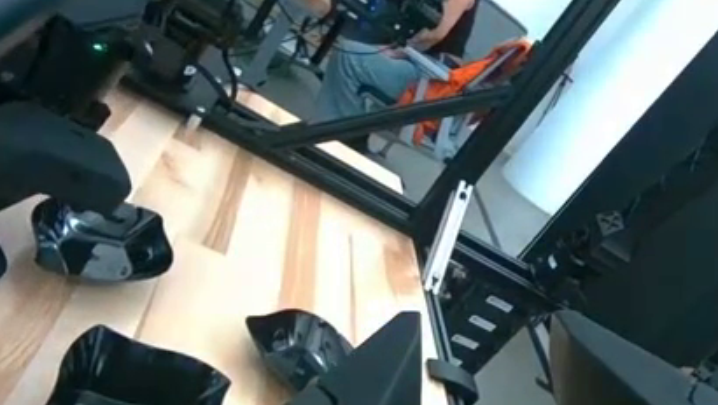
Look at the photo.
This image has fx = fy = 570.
Question: Which is the more distant of the point at (200,202) and the point at (151,86)?
Answer: point at (151,86)

Question: Give me the range from the camera to the point at (6,290). (in centimeters) Number only.
Answer: 37.5

Question: Say how far the point at (200,202) is from the point at (151,86). (in centimeters) Number only.
Answer: 17.8

